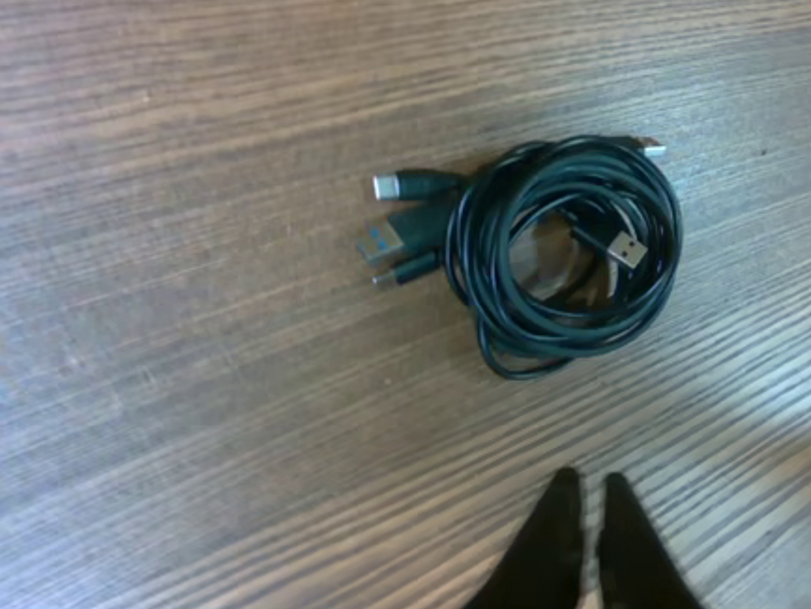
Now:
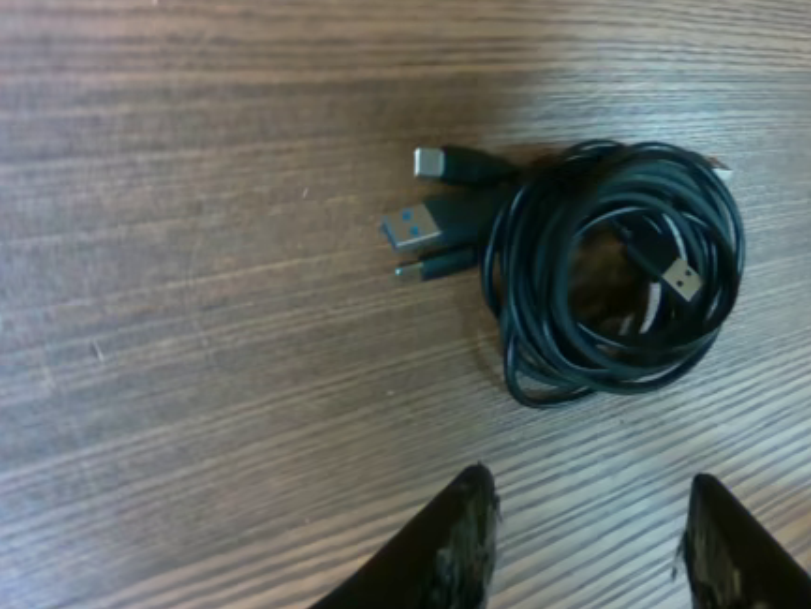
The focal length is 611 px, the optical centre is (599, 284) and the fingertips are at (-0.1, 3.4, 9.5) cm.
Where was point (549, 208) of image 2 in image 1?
[489, 210]
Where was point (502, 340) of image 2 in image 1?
[475, 326]
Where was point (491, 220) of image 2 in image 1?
[446, 226]
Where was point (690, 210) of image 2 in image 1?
[626, 189]
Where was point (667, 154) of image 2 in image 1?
[593, 144]
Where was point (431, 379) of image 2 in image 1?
[421, 366]
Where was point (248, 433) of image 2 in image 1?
[276, 428]
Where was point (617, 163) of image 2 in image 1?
[544, 161]
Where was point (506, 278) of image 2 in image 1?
[464, 274]
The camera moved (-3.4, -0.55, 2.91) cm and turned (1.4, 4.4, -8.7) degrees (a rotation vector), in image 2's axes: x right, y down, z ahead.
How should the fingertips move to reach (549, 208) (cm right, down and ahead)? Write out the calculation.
Match in image 1: (489, 210)
Lens distortion: small
Without the rotation = (489, 210) rotated by (-1.4, -4.4, 8.7) degrees = (452, 204)
Disparity in x = 452 - 549 = -97 px
Pixels from centre = 452 - 599 = -147 px
Depth = (focal length × move right - pixels from centre × move ahead) / disparity = (611 × (-3.4) - (-147) × 2.91) / (-97) = (-2077.4 - (-427.77)) / (-97) = -1649.63 / (-97) = 17.0 cm
Right of the camera = (x - centre x) × depth / focal length = (549 - 599) × 17.0 / 611 = -1.4 cm
Down from the camera = (y - centre y) × depth / focal length = (208 - 284) × 17.0 / 611 = -2.1 cm
From the fingertips = (right, down, depth) - fingertips = (-1.4, -2.1, 17.0) - (-0.1, 3.4, 9.5) = (-1.3, -5.5, 7.5) cm
Would the fingertips close on that exact spot? no
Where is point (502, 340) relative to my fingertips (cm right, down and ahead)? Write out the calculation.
Match in image 1: (475, 326)
Lens distortion: small
Without the rotation = (475, 326) rotated by (-1.4, -4.4, 8.7) degrees = (419, 319)
Disparity in x = 419 - 502 = -83 px
Pixels from centre = 419 - 599 = -180 px
Depth = (focal length × move right - pixels from centre × move ahead) / disparity = (611 × (-3.4) - (-180) × 2.91) / (-83) = (-2077.4 - (-523.8)) / (-83) = -1553.6 / (-83) = 18.7 cm
Right of the camera = (x - centre x) × depth / focal length = (502 - 599) × 18.7 / 611 = -3.0 cm
Down from the camera = (y - centre y) × depth / focal length = (340 - 284) × 18.7 / 611 = 1.7 cm
From the fingertips = (right, down, depth) - fingertips = (-3.0, 1.7, 18.7) - (-0.1, 3.4, 9.5) = (-2.9, -1.7, 9.2) cm
Would the fingertips close on that exact spot? no
